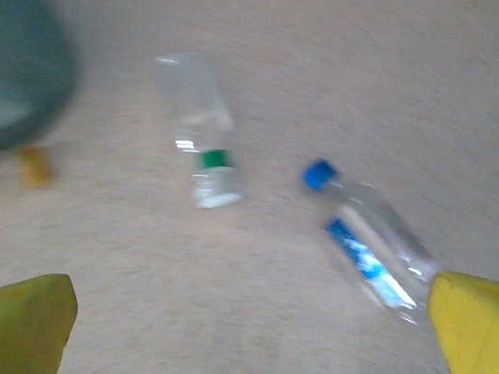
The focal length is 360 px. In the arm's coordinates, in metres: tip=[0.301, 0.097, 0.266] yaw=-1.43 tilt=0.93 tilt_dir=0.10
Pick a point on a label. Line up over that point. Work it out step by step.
Label: pixel (392, 294)
Where the gripper would land: (234, 324)
Offset right in the image ≈ 0.134 m
Offset up in the image ≈ 0.020 m
Image right, in the arm's axes = (cos(yaw), sin(yaw)) = (cos(-1.43), sin(-1.43)) = (0.140, -0.990)
Image up, in the arm's axes = (-sin(yaw), cos(yaw)) = (0.990, 0.140)
Move = offset right × image right + offset up × image up = 0.134 × (0.140, -0.990) + 0.020 × (0.990, 0.140) = (0.039, -0.130) m
New position = tip + move = (0.301, 0.097) + (0.039, -0.130) = (0.340, -0.033) m
Length of the move = √(0.039² + (-0.130)²) = 0.136 m
Lined up before the move (within 0.02 m)? 0.136 ≥ 0.02, so no
